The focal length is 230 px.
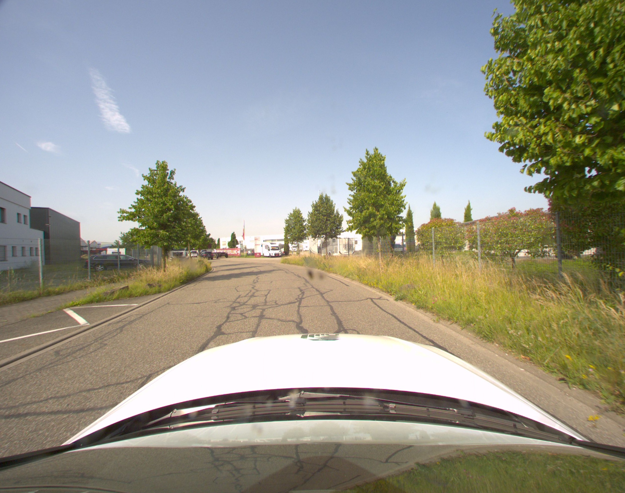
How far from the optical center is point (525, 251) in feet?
27.3

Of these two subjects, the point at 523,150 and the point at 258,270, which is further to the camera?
the point at 258,270

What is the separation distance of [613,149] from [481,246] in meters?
7.29

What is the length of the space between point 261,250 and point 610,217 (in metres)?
44.0

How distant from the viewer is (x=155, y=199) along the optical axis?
33.3 feet

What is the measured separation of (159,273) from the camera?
10831 mm

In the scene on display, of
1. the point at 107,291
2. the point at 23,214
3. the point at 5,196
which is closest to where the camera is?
the point at 107,291

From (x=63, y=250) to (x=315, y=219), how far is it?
13.2 meters

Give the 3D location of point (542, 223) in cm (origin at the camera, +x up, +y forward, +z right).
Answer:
(72, 771, 746)

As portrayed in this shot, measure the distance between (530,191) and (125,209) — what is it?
45.8 ft

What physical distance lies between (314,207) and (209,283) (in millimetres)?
9930

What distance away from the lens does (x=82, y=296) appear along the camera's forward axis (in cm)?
822

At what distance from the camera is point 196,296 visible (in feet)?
25.6

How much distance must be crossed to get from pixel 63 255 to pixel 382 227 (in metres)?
13.5

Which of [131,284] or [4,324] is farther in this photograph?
[131,284]

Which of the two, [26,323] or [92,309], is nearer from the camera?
[26,323]

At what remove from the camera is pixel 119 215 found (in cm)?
1022

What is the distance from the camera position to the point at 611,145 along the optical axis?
2329 millimetres

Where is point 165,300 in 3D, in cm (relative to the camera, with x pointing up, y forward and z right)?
(-173, 734, -475)

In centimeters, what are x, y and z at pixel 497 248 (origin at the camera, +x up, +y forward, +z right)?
(-12, 807, 623)

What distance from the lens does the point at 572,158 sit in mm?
2578

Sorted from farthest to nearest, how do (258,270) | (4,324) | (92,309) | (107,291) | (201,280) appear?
(258,270) → (201,280) → (107,291) → (92,309) → (4,324)

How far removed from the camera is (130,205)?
10512mm
